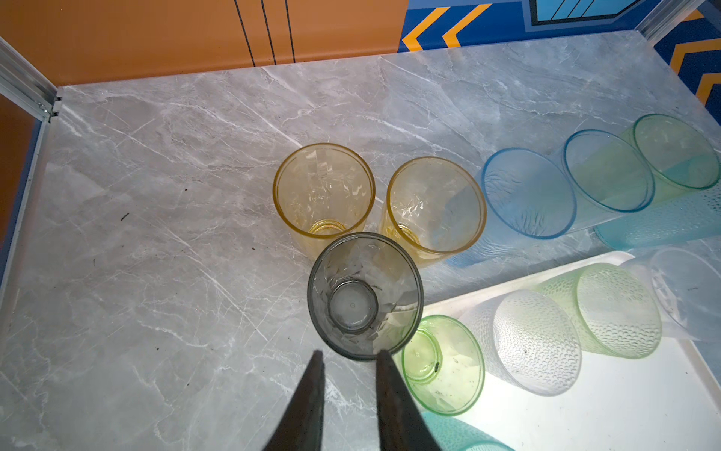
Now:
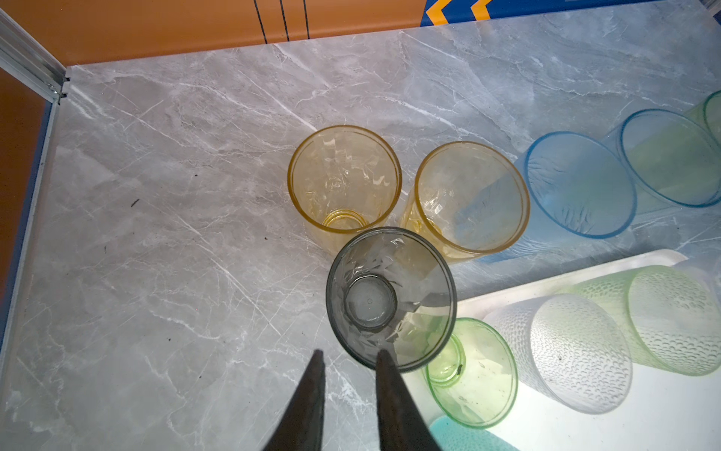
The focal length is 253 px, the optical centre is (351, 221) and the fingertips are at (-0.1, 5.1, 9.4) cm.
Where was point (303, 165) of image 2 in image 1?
[288, 179]
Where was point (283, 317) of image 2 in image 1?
[270, 323]
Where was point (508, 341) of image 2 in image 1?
[476, 335]
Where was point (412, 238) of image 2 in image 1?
[384, 241]
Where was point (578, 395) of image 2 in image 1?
[538, 381]
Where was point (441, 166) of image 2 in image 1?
[412, 178]
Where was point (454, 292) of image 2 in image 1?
[421, 288]
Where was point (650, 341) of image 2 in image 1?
[603, 332]
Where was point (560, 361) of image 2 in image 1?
[525, 354]
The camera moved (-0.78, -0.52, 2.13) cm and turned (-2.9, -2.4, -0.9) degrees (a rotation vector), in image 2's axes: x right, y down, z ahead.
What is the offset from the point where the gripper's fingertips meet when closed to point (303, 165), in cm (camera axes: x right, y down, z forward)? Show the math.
Same point in image 1: (288, 179)
Lens distortion: small
Without the rotation = (288, 179) rotated by (2.9, 2.4, 0.9) degrees = (299, 165)
Parallax in x = 299 − 303 = -4 px, too small to triangulate
Depth ≈ 19.5 cm
Right of the camera ≈ -3.7 cm
Down from the camera ≈ -4.0 cm
From the fingertips = (right, down, depth) − fingertips = (-3.7, -4.0, 19.5) − (-0.1, 5.1, 9.4) = (-3.6, -9.1, 10.1) cm
Between the fingers? no
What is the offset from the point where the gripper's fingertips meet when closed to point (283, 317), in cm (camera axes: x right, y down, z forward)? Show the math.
Same point in image 1: (270, 323)
Lens distortion: small, but non-square pixels can throw off triangulation
Depth ≈ 28.4 cm
Right of the camera ≈ -7.6 cm
Down from the camera ≈ 10.1 cm
From the fingertips = (right, down, depth) − fingertips = (-7.6, 10.1, 28.4) − (-0.1, 5.1, 9.4) = (-7.5, 5.0, 19.0) cm
Between the fingers? no
